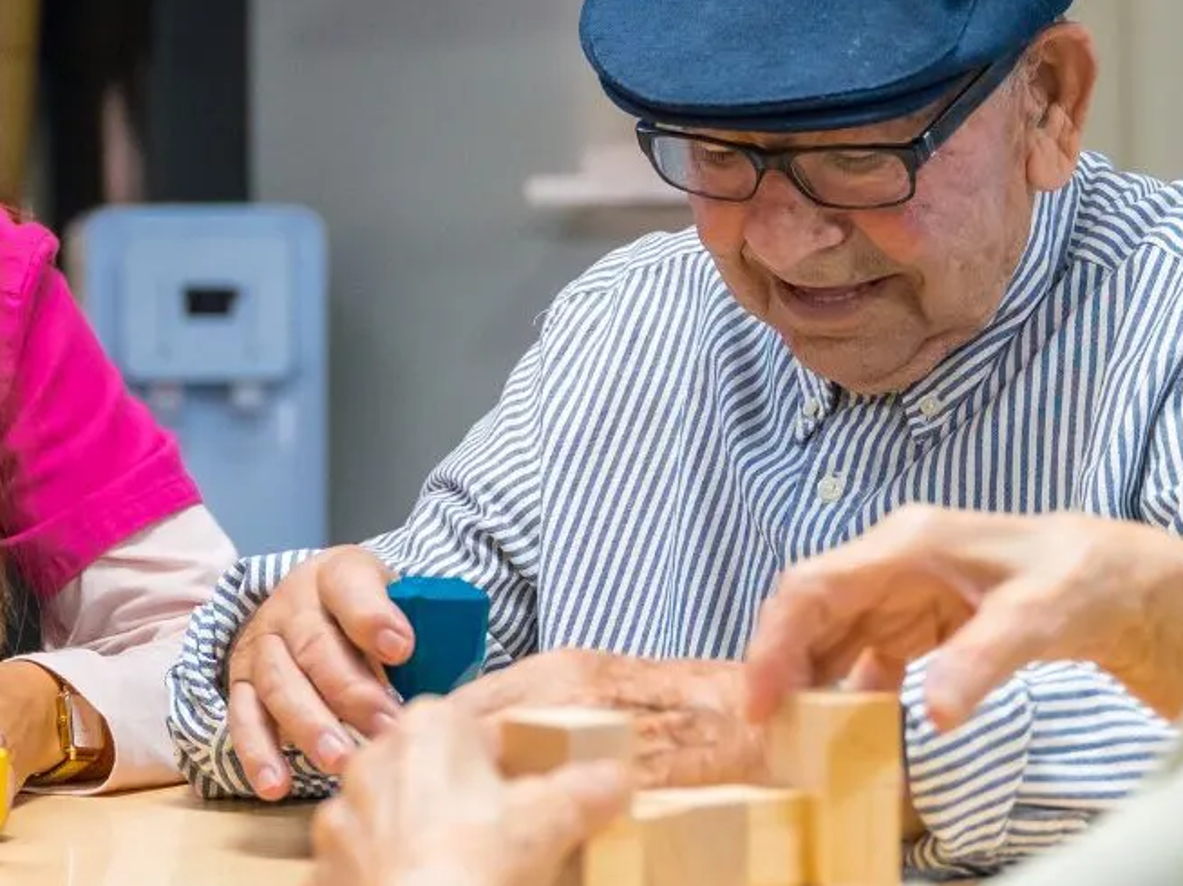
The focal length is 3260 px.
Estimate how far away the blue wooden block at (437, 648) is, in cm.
192.3
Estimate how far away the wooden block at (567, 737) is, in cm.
132.4
